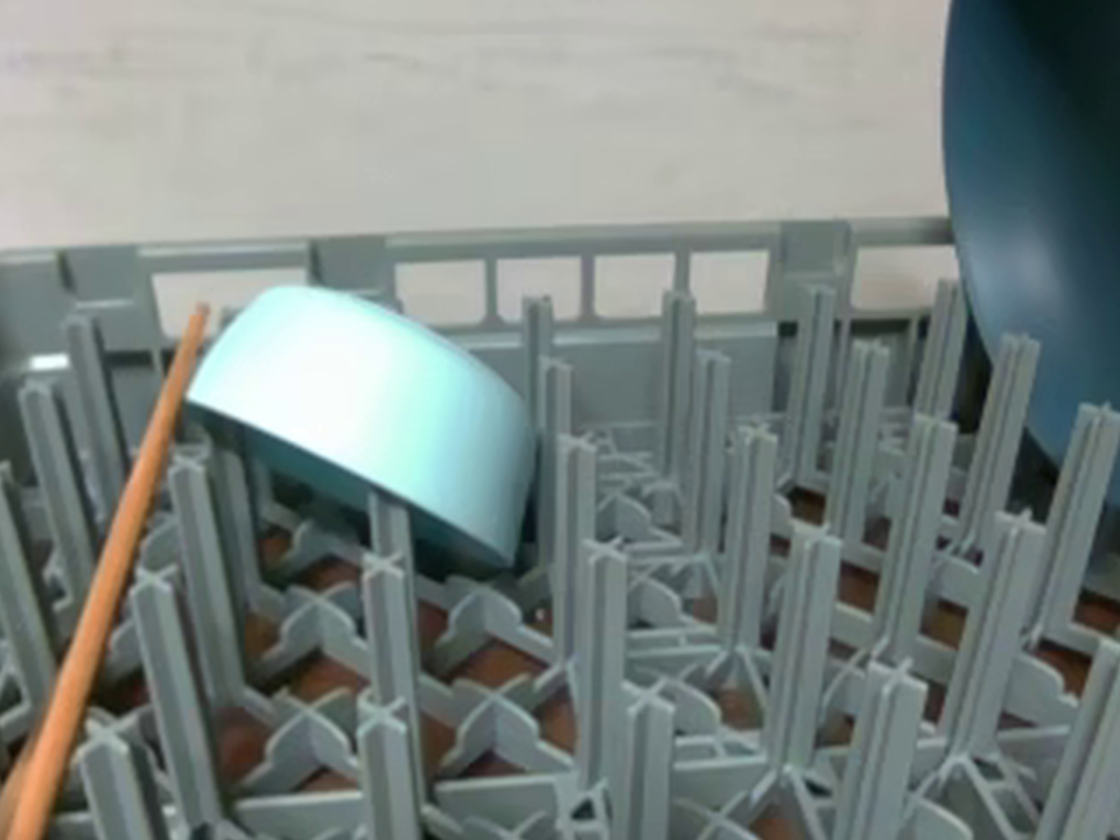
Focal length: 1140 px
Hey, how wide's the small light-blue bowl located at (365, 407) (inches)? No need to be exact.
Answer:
2 in.
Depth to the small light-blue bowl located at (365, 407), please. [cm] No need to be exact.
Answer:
31 cm.
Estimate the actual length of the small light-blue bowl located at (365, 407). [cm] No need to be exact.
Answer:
10 cm.
